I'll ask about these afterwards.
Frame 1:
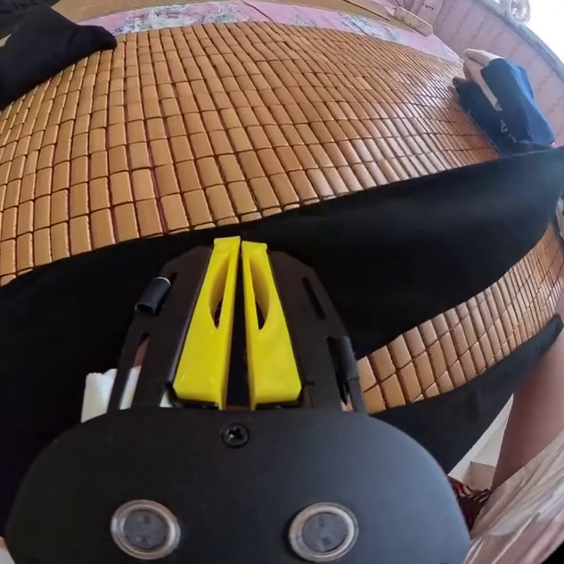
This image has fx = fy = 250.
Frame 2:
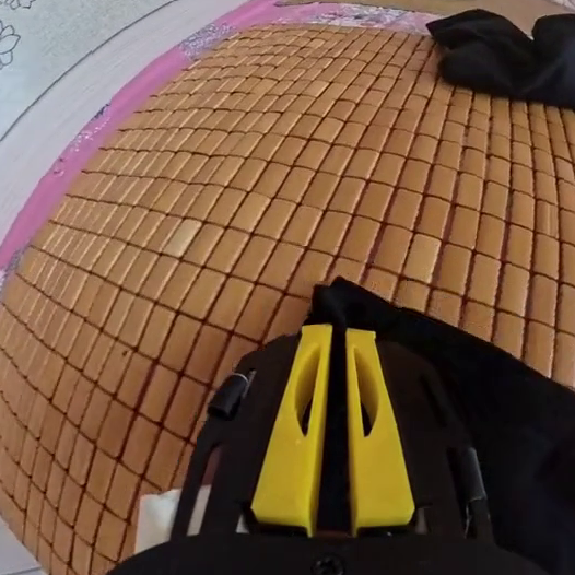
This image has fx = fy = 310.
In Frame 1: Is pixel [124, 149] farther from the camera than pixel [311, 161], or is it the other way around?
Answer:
pixel [311, 161]
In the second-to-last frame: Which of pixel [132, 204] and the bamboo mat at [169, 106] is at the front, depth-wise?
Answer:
pixel [132, 204]
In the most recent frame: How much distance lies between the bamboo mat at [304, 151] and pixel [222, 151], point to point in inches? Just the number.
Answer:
4.2
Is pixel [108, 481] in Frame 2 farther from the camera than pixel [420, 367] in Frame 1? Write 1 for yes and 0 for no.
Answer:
0
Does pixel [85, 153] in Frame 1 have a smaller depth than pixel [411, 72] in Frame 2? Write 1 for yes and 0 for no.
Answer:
1
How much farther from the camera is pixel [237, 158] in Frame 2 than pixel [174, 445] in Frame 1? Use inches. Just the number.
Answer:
12.2
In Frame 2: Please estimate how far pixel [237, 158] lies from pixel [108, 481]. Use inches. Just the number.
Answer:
14.2
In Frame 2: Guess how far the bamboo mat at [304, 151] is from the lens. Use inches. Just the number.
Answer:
13.5
